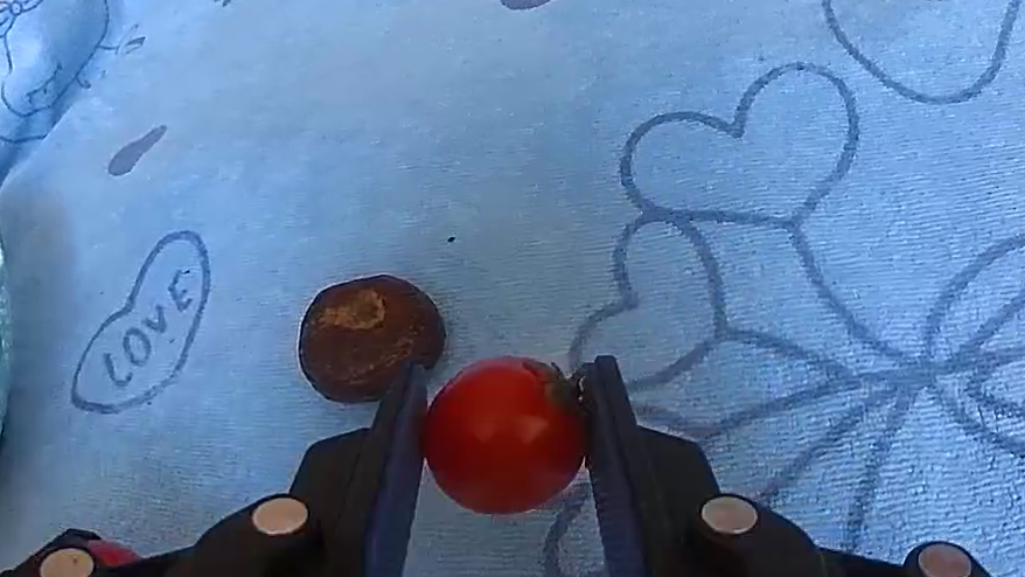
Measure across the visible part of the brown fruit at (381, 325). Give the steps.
Actual span: about 4.0 cm
Endpoints: (304, 372), (429, 297)
Span in pixels = sqrt((429 - 304)^2 + (372 - 297)^2) = 146 px
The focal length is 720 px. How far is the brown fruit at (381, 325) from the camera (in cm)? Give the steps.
Distance = focal length * actual span / span in pixels = 720 * 4.0 / 146 = 19.7 cm
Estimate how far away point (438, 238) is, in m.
0.226
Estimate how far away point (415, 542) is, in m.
0.160
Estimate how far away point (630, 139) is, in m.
0.226
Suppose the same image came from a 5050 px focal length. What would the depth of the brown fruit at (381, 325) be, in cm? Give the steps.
Distance = focal length * actual span / span in pixels = 5050 * 4.0 / 146 = 138.4 cm
